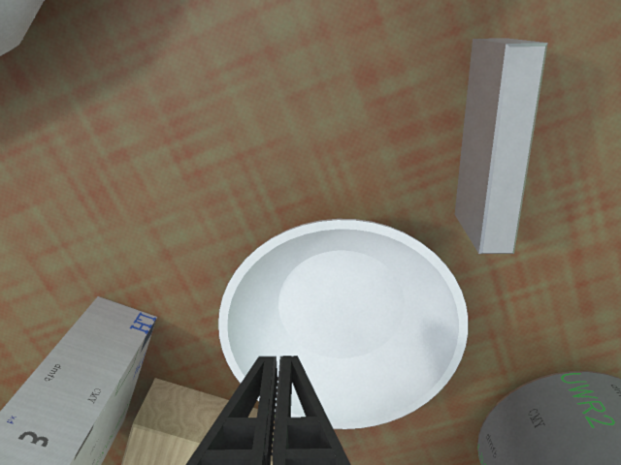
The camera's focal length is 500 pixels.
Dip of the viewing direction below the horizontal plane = 67°
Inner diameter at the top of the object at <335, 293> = 8 cm
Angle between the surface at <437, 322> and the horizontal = 46°
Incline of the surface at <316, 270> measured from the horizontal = 0°
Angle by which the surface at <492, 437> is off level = 90°
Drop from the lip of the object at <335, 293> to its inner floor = 2 cm
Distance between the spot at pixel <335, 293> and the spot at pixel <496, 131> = 8 cm
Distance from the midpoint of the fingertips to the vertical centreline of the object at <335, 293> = 3 cm
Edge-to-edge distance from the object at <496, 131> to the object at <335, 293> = 1 cm
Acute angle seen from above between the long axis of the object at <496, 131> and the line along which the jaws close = 90°
